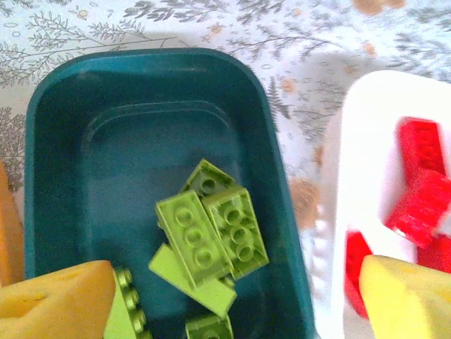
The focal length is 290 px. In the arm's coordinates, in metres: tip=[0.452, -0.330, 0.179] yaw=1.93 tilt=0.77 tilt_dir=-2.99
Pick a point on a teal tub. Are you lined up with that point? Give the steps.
Teal tub: at (38, 145)
Where the gripper would land if lowered straight down: (204, 265)
Offset right in the picture ~ -0.110 m
Offset up in the picture ~ 0.076 m
Picture right, in the arm's axes = (cos(yaw), sin(yaw)) = (cos(1.93), sin(1.93)) = (-0.352, 0.936)
Picture up, in the arm's axes = (-sin(yaw), cos(yaw)) = (-0.936, -0.352)
Move = offset right * picture right + offset up * picture up = -0.110 * (-0.352, 0.936) + 0.076 * (-0.936, -0.352) = (-0.032, -0.130) m
Goal = tip + move = (0.452, -0.330) + (-0.032, -0.130) = (0.420, -0.460) m
Distance to move = sqrt((-0.032)**2 + (-0.130)**2) = 0.134 m
Lined up (within 0.02 m)? 0.134 >= 0.02, so no
